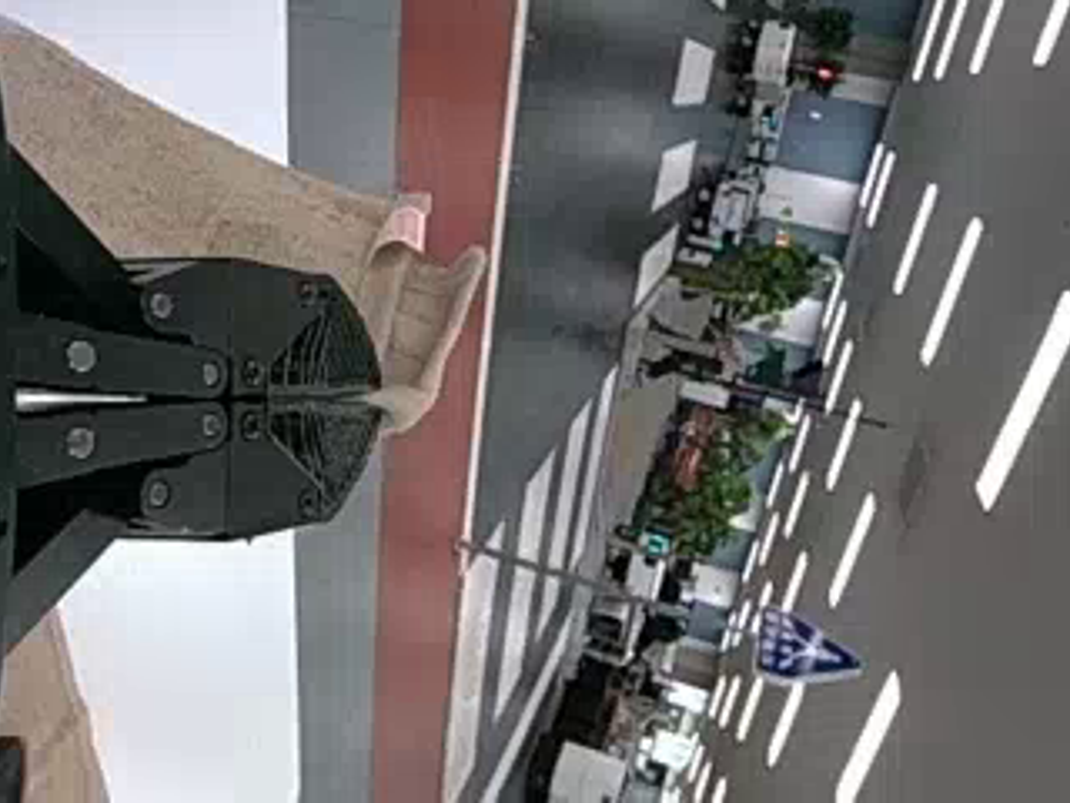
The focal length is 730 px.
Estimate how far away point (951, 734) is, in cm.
388.6
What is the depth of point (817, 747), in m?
6.637
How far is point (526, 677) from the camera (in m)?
6.550
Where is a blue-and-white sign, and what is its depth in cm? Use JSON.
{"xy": [797, 657], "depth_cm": 331.4}
